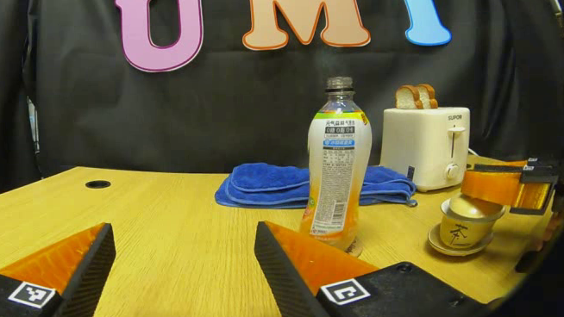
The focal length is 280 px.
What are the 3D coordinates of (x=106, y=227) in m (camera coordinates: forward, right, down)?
(0.121, -0.087, 0.046)

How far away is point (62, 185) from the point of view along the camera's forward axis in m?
0.51

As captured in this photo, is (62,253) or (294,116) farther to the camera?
(294,116)

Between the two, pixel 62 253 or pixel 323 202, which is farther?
pixel 323 202

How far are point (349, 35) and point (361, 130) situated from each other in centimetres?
56.2

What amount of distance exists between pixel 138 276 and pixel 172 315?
0.09 metres

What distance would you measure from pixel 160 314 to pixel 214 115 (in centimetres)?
61.1

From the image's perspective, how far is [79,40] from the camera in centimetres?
58.0

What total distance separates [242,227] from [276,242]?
309mm

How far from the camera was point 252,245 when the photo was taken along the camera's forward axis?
1.218 feet

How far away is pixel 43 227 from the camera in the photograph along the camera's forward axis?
0.30 m

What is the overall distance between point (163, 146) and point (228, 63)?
325 mm

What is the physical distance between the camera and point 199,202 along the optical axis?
0.53 metres

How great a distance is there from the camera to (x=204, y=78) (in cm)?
69.4

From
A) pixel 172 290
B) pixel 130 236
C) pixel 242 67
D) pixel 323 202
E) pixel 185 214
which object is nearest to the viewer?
pixel 172 290

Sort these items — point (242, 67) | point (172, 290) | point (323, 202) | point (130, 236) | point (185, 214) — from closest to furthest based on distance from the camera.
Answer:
point (172, 290) → point (323, 202) → point (130, 236) → point (185, 214) → point (242, 67)

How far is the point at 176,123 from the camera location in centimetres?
71.8

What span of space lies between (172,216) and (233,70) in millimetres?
464

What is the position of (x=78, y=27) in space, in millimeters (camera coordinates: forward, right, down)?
(569, -594, -442)

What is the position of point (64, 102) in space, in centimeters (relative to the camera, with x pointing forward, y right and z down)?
(59.3, -61.5, -16.5)

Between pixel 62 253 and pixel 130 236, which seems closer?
pixel 62 253

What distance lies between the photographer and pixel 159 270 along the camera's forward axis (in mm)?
280

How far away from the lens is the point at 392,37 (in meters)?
0.72
